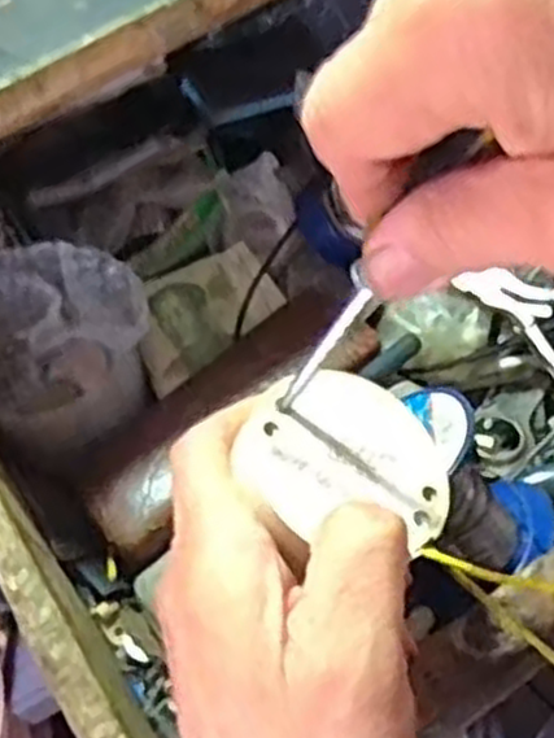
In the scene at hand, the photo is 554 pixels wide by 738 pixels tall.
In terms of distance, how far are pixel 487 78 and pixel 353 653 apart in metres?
0.133

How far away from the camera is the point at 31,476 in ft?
1.377

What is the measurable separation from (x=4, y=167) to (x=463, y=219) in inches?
12.84

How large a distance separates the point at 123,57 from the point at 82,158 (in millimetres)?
140

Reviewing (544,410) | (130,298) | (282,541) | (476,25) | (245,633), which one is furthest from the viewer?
(544,410)

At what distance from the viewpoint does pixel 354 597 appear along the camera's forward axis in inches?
9.04

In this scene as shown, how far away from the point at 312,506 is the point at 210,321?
21.9 centimetres

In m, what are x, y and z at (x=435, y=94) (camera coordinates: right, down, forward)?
(0.028, -0.048, 0.165)

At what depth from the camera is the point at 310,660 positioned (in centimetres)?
22.6

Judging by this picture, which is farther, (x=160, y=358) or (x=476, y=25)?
(x=160, y=358)

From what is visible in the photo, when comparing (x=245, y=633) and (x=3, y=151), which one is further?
(x=3, y=151)

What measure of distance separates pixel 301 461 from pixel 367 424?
0.029 metres

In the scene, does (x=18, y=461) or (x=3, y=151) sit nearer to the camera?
(x=18, y=461)

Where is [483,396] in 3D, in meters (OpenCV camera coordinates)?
(0.098, 0.013, 0.459)

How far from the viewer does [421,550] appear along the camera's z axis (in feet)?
0.898

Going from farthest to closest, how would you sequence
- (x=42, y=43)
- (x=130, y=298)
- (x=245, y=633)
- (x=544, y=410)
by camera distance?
1. (x=544, y=410)
2. (x=130, y=298)
3. (x=42, y=43)
4. (x=245, y=633)

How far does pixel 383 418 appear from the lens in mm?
294

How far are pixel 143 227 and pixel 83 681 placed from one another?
219mm

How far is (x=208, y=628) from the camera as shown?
242 mm

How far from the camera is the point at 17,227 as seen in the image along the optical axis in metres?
0.458

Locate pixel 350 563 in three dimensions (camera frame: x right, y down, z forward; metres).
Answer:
(0.018, 0.047, 0.233)

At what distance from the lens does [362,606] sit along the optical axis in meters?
0.229

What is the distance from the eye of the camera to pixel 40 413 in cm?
41.8
